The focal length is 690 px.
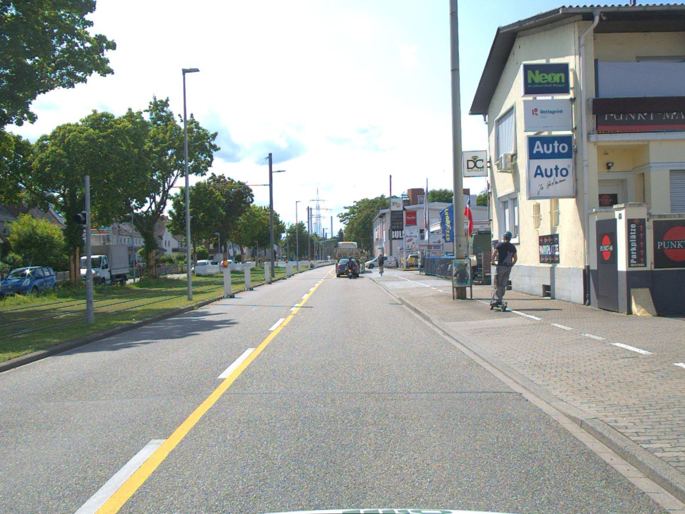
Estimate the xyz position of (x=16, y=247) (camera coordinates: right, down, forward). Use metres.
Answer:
(-30.85, -0.86, 66.39)

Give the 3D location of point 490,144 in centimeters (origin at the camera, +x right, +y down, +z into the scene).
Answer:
(608, -438, 2823)

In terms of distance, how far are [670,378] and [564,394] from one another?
1.45 m

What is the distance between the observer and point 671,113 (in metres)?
17.4

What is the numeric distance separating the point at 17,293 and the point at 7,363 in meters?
24.7

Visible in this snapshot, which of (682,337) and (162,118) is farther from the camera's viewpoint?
(162,118)

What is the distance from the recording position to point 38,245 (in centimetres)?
6654

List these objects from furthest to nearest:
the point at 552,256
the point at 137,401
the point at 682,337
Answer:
1. the point at 552,256
2. the point at 682,337
3. the point at 137,401

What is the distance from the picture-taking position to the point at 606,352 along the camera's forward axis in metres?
9.91

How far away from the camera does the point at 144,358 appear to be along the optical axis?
10958 millimetres

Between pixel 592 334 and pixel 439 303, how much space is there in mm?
9224

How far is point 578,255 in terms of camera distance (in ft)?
59.6

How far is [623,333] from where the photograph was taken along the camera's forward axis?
1177 cm

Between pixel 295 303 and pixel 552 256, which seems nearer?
pixel 552 256

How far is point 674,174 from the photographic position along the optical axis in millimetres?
17796

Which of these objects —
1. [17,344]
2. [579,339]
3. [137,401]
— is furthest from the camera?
[17,344]

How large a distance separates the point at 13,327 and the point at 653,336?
15335 mm

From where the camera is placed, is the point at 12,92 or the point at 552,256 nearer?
the point at 552,256

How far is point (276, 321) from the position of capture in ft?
54.4

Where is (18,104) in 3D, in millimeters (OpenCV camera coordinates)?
(-10658, -4786, 22996)

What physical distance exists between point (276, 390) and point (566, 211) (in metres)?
13.4

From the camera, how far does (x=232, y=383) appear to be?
826cm

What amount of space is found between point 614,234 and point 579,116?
3.69 meters
